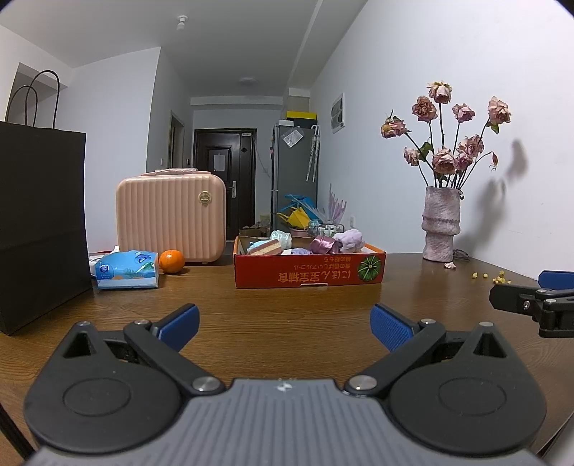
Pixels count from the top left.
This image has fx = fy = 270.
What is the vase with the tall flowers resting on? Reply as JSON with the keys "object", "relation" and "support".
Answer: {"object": "vase with tall flowers", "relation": "on", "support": "brown wooden table"}
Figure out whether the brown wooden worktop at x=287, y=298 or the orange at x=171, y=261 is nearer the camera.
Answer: the brown wooden worktop
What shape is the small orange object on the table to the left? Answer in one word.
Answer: Round
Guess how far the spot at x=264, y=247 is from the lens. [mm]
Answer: 565 mm
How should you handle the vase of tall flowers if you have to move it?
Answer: Grip the vase firmly by its body and keep it upright so that it doesn't tip or damage the flowers.
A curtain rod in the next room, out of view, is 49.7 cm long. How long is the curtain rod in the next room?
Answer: 49.7 cm long
